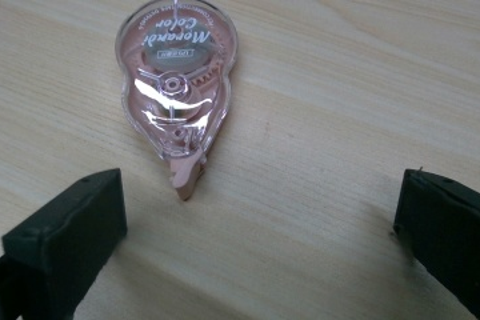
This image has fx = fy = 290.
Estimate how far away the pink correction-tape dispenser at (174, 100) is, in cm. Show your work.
Real size ≈ 4.2 cm
Endpoints: (123, 100), (230, 100)
Size in the image = 230 − 123 = 107 px
Depth = focal length × real size / size in the image = 290 × 4.2 / 107 = 11.4 cm
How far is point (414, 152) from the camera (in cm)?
11.5
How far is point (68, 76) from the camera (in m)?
0.13
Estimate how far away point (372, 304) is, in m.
0.09
